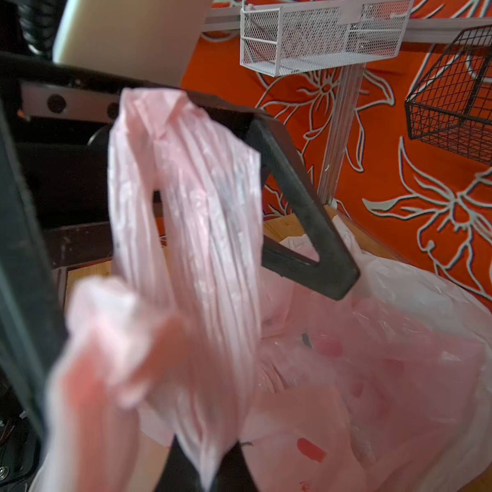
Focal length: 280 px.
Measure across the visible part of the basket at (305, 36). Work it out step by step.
Actual size ≈ 27.9 cm
Opposite edges: (240, 41), (403, 32)
Apparent size = √((403 - 240)² + (41 - 32)²) = 163 px
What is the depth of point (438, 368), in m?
0.37
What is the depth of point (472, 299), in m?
0.46
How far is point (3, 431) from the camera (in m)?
0.38
